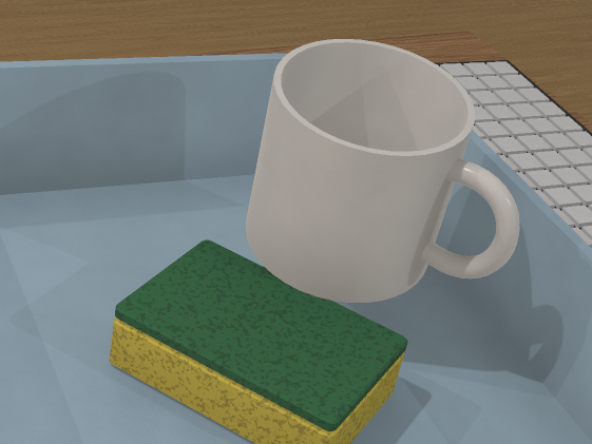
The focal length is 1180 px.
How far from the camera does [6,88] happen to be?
56.7 centimetres

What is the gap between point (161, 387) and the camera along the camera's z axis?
1.632 feet

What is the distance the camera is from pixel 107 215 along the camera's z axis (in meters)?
0.602

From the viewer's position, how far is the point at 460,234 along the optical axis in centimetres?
60.2

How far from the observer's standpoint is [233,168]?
0.652 m

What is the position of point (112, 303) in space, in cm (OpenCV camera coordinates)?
(-8.4, 3.7, 54.5)

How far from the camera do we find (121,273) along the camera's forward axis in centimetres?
56.4

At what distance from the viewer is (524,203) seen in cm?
55.1

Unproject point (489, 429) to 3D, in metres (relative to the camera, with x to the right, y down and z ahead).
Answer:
(0.085, 0.091, 0.518)

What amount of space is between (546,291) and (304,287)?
0.114 m

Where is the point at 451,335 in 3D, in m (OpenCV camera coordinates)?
(0.075, 0.055, 0.569)

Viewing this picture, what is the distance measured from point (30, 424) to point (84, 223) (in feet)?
0.475

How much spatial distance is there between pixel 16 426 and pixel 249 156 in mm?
232

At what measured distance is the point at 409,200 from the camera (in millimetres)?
491

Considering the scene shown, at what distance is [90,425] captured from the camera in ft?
1.567
